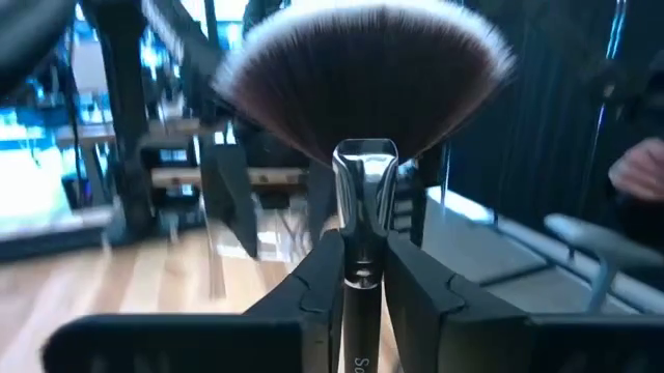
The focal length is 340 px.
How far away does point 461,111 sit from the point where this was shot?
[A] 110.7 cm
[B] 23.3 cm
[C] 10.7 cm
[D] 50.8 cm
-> C
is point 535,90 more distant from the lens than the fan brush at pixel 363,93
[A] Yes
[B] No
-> A
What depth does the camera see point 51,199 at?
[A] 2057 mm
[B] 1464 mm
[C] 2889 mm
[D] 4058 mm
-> C
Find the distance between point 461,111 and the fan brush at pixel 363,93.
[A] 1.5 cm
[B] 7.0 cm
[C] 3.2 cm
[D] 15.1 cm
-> C
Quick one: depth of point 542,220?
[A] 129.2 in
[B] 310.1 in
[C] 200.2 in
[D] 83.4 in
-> D
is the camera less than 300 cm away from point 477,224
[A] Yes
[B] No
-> A
